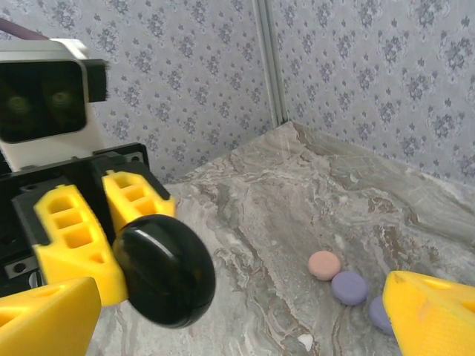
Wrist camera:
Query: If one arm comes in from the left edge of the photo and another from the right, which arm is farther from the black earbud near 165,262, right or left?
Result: right
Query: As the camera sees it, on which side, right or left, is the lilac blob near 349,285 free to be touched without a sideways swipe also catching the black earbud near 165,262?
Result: right
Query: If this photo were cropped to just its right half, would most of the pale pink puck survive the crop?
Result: yes
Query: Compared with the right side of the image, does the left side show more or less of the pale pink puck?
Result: less
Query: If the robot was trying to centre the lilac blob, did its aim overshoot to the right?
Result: no
